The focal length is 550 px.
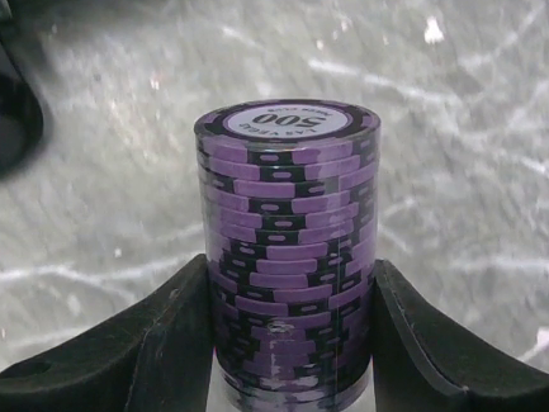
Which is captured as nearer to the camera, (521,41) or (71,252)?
(71,252)

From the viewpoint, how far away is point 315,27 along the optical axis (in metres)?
0.268

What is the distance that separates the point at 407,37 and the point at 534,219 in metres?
0.121

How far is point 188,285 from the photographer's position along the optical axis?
0.122 meters

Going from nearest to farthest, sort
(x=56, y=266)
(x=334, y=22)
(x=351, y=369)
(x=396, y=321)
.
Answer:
(x=396, y=321), (x=351, y=369), (x=56, y=266), (x=334, y=22)

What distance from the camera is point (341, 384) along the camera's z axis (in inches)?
5.01

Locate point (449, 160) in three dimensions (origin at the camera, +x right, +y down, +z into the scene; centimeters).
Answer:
(9.2, -2.4, 28.3)

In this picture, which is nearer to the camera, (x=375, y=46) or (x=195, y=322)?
(x=195, y=322)

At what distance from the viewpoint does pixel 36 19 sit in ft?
0.807

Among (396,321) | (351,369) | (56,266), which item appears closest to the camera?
(396,321)

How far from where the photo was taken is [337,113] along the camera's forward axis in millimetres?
122

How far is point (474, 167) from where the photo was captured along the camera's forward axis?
0.285 metres

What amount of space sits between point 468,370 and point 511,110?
249 millimetres

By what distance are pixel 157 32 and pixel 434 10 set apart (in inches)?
5.53

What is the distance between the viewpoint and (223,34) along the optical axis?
0.260 meters

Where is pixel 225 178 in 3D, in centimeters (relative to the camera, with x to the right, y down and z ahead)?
(-1.0, -0.6, 11.2)

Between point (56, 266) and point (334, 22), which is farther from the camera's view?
point (334, 22)

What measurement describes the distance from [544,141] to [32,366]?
0.287 metres

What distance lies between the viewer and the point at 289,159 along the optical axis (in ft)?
0.345

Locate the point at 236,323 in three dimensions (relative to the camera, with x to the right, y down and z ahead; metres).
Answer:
(-0.008, 0.026, 0.123)

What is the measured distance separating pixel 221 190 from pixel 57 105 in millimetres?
164

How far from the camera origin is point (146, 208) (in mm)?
256

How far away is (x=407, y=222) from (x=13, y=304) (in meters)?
0.187
